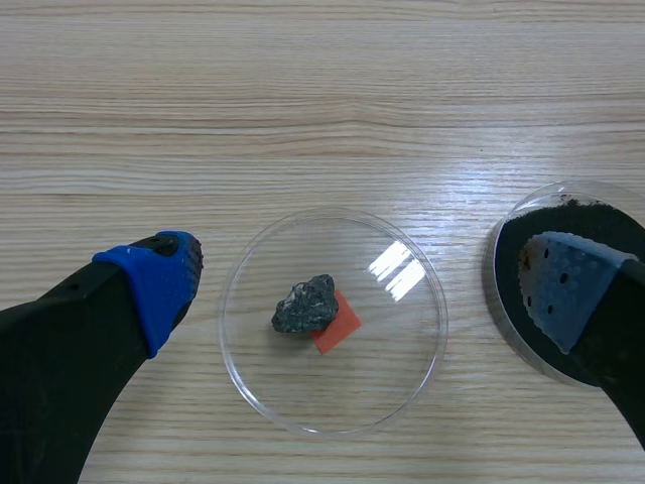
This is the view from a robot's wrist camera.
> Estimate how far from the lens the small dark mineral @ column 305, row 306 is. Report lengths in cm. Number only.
15
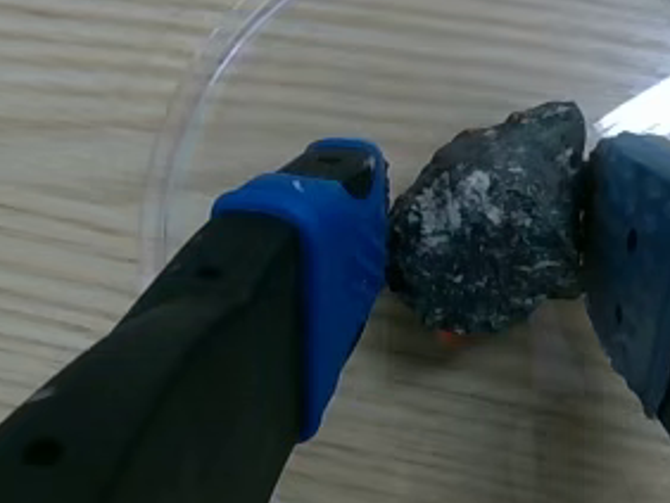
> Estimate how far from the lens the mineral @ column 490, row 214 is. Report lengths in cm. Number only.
13
